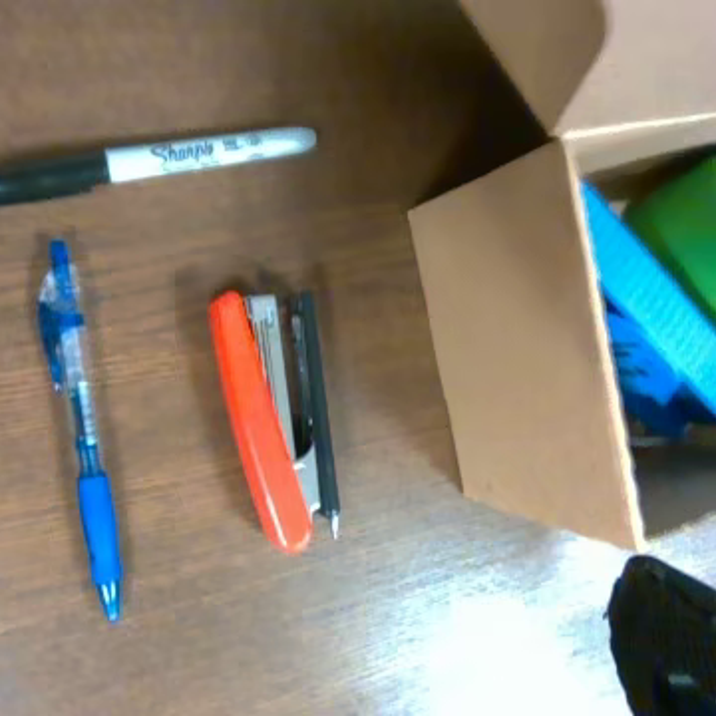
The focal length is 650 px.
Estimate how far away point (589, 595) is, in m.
0.323
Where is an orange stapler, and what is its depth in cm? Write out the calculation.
Pixel: (269, 374)
Edges: (259, 295), (296, 551)
Apparent size = sqrt((296 - 259)**2 + (551 - 295)**2) = 259 px
Physical size ~ 10.2 cm
Distance = focal length * physical size / apparent size = 650 * 10.2 / 259 = 25.6 cm
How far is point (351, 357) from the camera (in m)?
0.284
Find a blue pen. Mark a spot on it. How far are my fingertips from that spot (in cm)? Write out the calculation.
Where the fingertips would meet: pixel (298, 588), depth ~ 9.5 cm
Blue pen: pixel (60, 321), depth ~ 23.8 cm
Ahead = object depth - fingertip depth = 23.8 - 9.5 = 14.3 cm
Right of the fingertips ~ -8.9 cm
Down from the fingertips ~ -4.8 cm
Straight-line distance = sqrt(ahead**2 + right**2 + down**2) = sqrt(14.3**2 + (-8.9)**2 + (-4.8)**2) = 17.5 cm
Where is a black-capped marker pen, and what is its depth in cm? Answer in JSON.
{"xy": [56, 178], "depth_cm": 23.7}
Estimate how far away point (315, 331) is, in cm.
26.2
